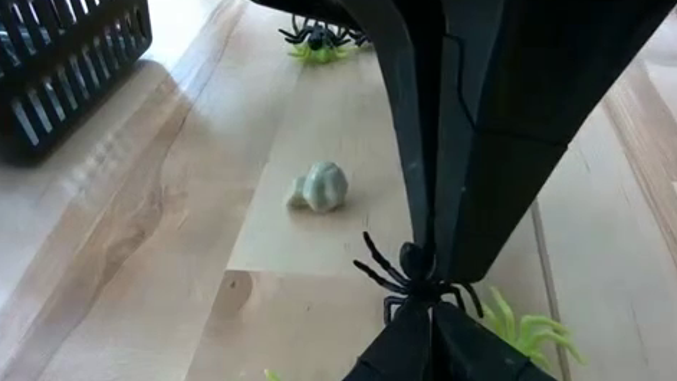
the small black plastic spider located at column 420, row 286 depth (from camera) (mm): 114
depth to the green spider located at column 529, row 332 (mm): 112
tool-frame planar TCP move to the green spider located at column 529, row 332 (mm): 24 right, then 4 down
the small black plastic spider located at column 420, row 286 offset from gripper (L/R) (mm): 2 left
